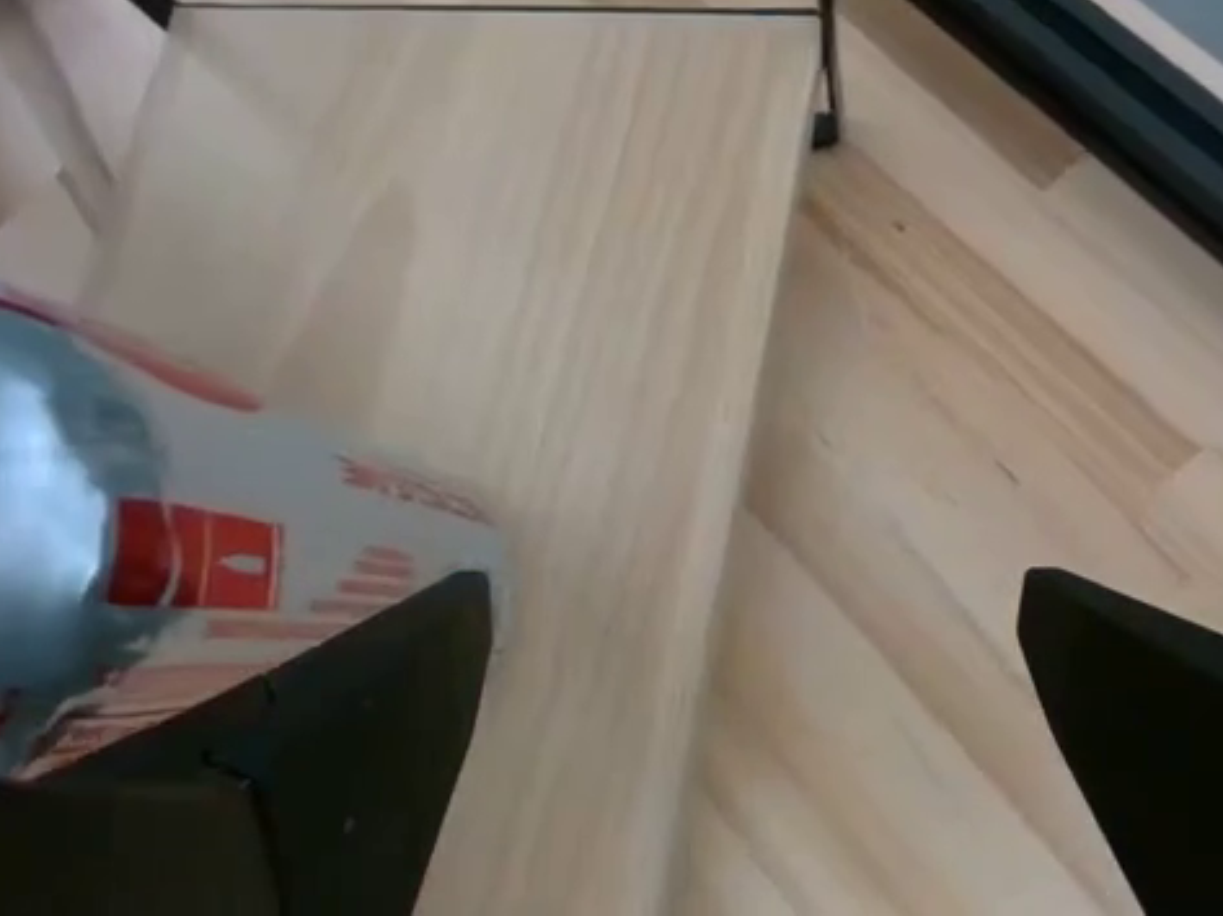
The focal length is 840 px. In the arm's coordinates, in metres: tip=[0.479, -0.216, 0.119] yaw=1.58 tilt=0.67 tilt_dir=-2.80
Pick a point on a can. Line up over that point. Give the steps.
Can: pixel (21, 580)
Going straight down, the gripper lands at: (838, 640)
Error right in the image: about -0.061 m
Error up in the image: about -0.002 m
Image right, in the arm's axes = (cos(yaw), sin(yaw)) = (cos(1.58), sin(1.58)) = (-0.009, 1.000)
Image up, in the arm's axes = (-sin(yaw), cos(yaw)) = (-1.000, -0.009)
Move = error right * image right + error up * image up = -0.061 * (-0.009, 1.000) + (-0.002) * (-1.000, -0.009) = (0.003, -0.061) m
Target = tip + move = (0.479, -0.216) + (0.003, -0.061) = (0.482, -0.277) m
Distance to move = sqrt(0.003^2 + (-0.061)^2) = 0.061 m
Lined up before the move (within 0.02 m)? 0.061 >= 0.02, so no
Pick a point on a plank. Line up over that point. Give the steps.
Plank: pixel (564, 293)
Going straight down, the gripper lands at: (838, 640)
Error right in the image: about -0.058 m
Error up in the image: about 0.080 m
Image right, in the arm's axes = (cos(yaw), sin(yaw)) = (cos(1.58), sin(1.58)) = (-0.009, 1.000)
Image up, in the arm's axes = (-sin(yaw), cos(yaw)) = (-1.000, -0.009)
Move = error right * image right + error up * image up = -0.058 * (-0.009, 1.000) + 0.080 * (-1.000, -0.009) = (-0.079, -0.059) m
Target = tip + move = (0.479, -0.216) + (-0.079, -0.059) = (0.400, -0.275) m
Distance to move = sqrt((-0.079)^2 + (-0.059)^2) = 0.099 m
Lined up before the move (within 0.02 m)? 0.099 >= 0.02, so no
